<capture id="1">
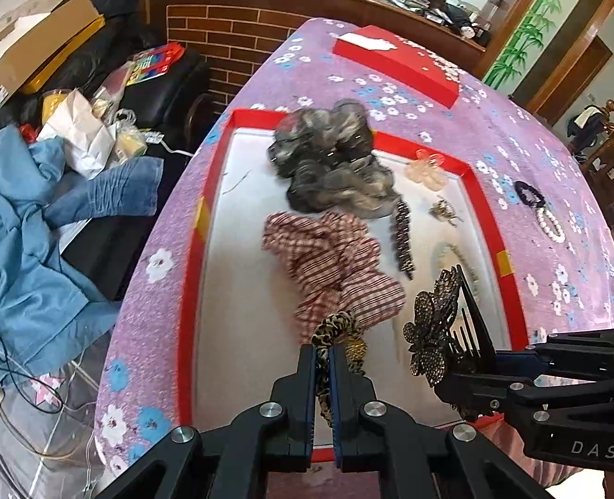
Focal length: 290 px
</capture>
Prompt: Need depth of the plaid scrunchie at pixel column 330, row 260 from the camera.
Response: That's 170 millimeters.

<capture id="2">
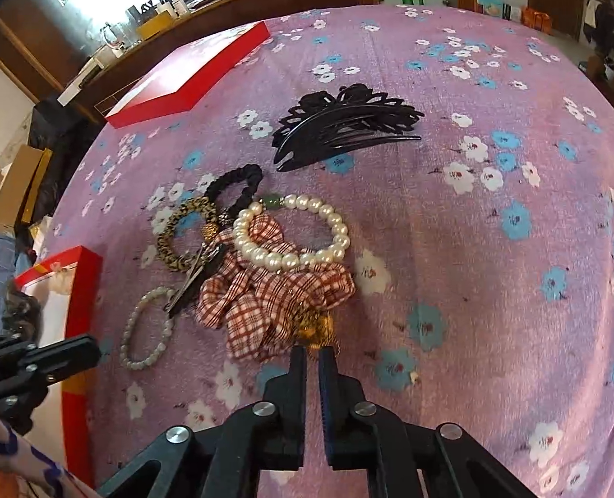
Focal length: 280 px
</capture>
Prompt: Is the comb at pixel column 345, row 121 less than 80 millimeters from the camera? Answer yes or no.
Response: no

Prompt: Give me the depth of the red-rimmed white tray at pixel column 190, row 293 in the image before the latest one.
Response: About 155 millimeters.

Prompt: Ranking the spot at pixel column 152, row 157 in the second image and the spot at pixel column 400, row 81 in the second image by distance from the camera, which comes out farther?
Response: The spot at pixel column 152, row 157 in the second image, by depth.

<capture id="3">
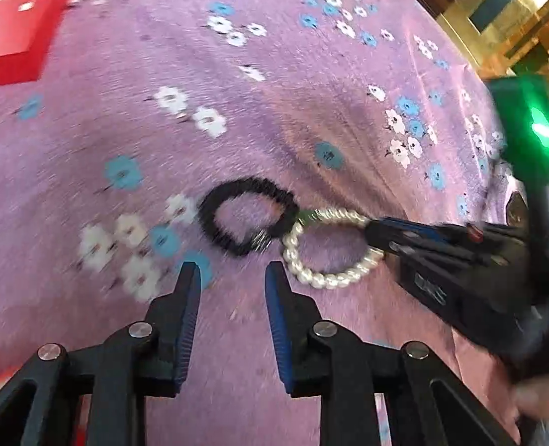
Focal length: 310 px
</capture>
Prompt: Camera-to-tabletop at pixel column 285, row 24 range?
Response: I'd say 270 millimeters.

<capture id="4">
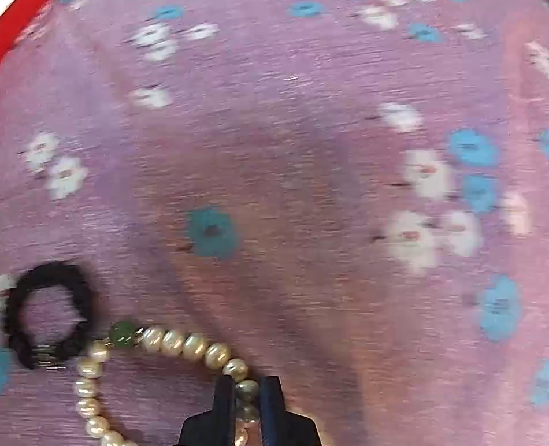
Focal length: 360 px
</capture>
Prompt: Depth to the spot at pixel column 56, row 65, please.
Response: It's about 209 millimeters away.

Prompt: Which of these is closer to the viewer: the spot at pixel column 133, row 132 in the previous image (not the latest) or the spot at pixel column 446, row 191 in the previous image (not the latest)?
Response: The spot at pixel column 133, row 132 in the previous image (not the latest), it seems.

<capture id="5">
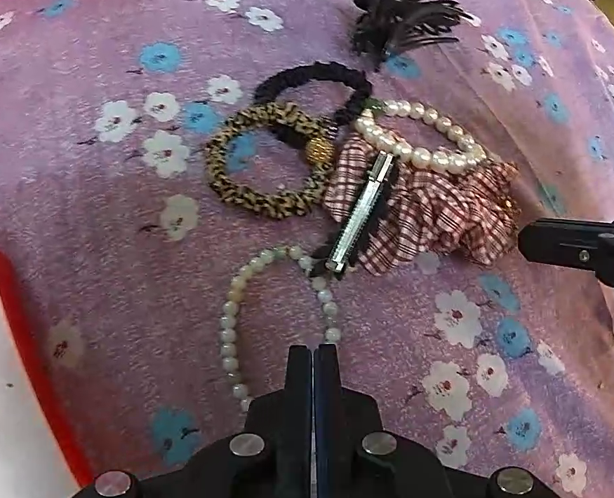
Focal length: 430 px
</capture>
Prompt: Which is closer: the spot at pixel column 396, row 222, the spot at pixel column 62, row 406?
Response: Looks like the spot at pixel column 62, row 406.

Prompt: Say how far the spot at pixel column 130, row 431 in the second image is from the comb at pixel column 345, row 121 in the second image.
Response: ~272 millimeters

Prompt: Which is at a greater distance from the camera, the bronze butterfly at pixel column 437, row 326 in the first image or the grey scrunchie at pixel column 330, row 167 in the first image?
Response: The grey scrunchie is the farther one.

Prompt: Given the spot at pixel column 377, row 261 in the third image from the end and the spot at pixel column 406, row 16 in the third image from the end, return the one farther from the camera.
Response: The spot at pixel column 406, row 16 in the third image from the end, by depth.

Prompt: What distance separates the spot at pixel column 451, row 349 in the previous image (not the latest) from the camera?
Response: Somewhere near 125 millimeters.

